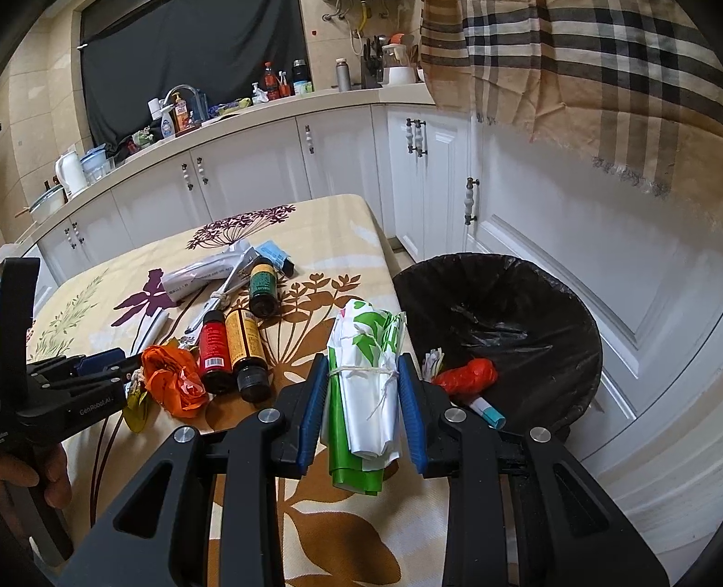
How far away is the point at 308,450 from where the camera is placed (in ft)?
0.231

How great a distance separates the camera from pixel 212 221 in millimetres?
1055

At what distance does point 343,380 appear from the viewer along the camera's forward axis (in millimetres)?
104

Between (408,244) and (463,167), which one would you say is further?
(408,244)

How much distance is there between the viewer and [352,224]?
0.318 metres

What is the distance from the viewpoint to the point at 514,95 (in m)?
0.292

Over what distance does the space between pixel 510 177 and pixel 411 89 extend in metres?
0.433

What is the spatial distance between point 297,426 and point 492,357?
350 millimetres

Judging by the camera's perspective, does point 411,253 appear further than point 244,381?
Yes

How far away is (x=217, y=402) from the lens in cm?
15.9

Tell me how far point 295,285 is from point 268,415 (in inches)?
6.85

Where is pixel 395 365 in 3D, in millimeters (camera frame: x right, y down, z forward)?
(14, 29, 113)

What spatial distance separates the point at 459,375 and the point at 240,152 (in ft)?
3.456

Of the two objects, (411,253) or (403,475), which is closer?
(403,475)

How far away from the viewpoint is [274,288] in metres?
0.217

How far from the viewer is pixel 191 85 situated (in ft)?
3.521

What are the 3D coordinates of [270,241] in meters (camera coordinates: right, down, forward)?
(-0.105, -0.061, 0.315)

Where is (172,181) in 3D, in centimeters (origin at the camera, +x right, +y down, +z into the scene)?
(-76.3, -44.9, 89.6)

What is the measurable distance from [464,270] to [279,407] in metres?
0.351

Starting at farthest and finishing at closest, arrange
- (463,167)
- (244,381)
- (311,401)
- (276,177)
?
(276,177) > (463,167) > (244,381) > (311,401)

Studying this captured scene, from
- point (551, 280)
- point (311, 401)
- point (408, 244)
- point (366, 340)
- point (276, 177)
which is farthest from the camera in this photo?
point (408, 244)

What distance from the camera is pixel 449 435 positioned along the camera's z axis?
7.3 cm

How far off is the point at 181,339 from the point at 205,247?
0.184 m
